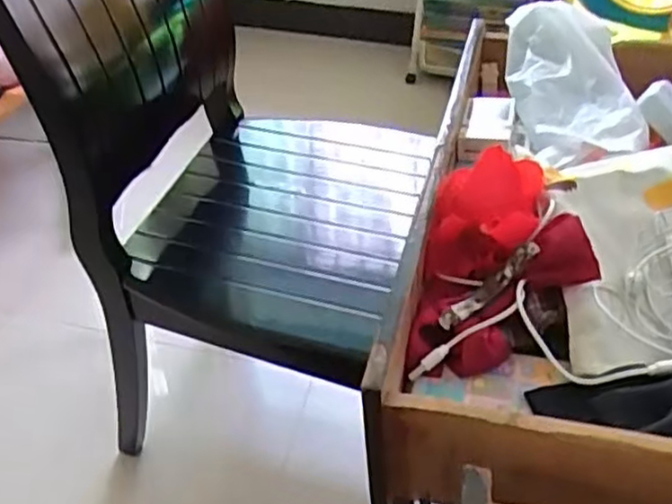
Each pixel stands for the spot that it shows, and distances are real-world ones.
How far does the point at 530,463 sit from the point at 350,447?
3.279 feet

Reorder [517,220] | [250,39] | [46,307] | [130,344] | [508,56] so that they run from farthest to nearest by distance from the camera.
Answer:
[250,39] → [46,307] → [130,344] → [508,56] → [517,220]

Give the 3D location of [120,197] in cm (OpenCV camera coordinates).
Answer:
(-25.1, -6.4, 82.3)

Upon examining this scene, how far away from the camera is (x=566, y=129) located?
2.112 ft

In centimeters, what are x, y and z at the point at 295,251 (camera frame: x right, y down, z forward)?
(-5.2, -0.2, 90.6)

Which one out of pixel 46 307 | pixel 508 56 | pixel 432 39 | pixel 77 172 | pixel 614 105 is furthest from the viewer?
pixel 432 39

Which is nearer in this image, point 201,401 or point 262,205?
point 262,205

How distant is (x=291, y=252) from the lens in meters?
0.91

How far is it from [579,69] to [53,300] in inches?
42.95

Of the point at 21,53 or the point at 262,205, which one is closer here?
the point at 21,53

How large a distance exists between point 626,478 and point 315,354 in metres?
0.45

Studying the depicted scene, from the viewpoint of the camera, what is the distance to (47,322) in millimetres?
1384

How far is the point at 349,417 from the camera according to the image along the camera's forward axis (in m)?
1.36

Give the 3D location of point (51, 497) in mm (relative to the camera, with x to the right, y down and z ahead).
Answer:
(-575, 495, 1454)

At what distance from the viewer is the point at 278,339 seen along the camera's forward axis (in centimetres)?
80.6

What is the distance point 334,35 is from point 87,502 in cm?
146.0

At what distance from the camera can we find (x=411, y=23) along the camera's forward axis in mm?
1996

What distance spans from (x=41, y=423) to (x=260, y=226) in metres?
0.80

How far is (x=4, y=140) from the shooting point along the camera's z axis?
1492 mm

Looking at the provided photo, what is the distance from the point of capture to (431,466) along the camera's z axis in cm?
43.3

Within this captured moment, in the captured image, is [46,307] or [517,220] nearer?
[517,220]

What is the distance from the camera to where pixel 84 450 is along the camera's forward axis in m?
1.42

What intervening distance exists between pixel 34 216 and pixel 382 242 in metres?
0.90
